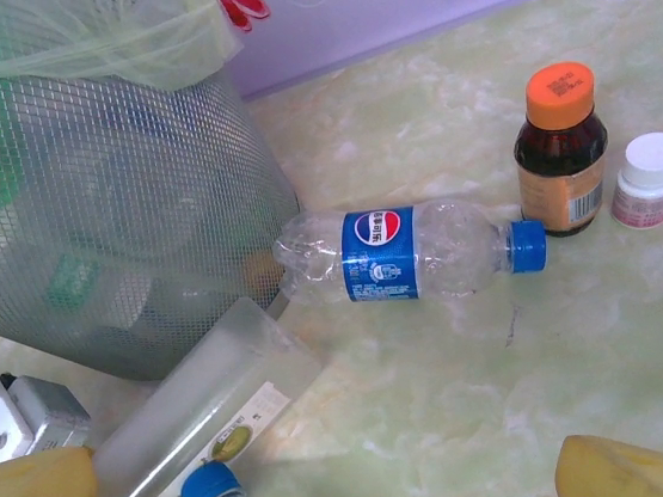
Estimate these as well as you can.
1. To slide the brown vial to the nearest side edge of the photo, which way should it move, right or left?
Right.
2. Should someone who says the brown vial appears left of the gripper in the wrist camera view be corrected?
Yes.
